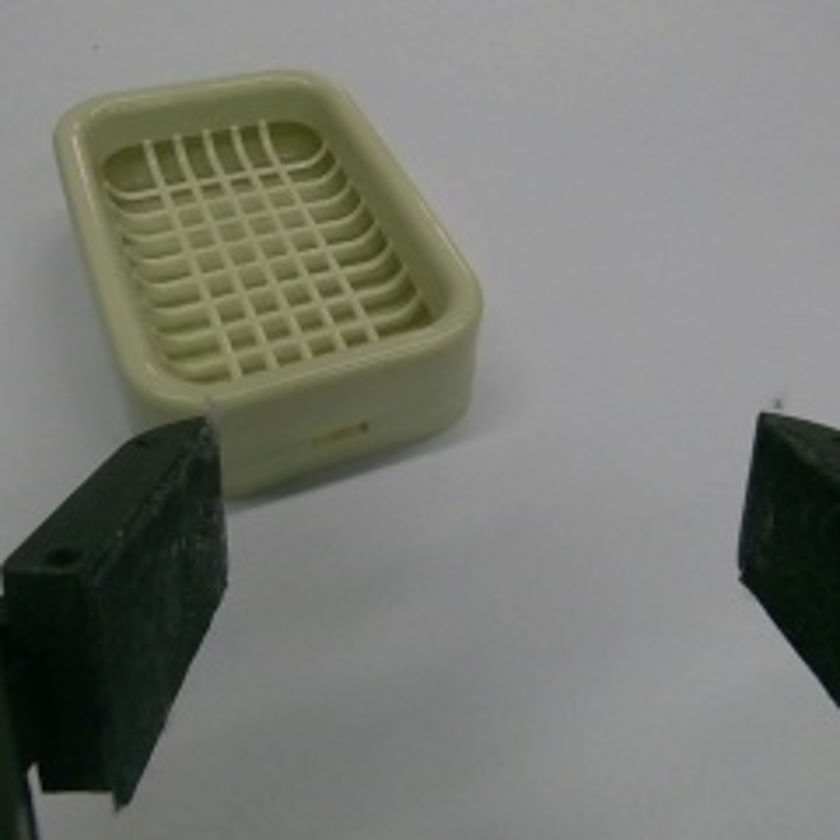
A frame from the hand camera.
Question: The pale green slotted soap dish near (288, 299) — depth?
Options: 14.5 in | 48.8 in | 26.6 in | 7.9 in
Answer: 7.9 in

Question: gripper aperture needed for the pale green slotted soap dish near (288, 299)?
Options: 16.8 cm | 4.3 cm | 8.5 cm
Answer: 8.5 cm

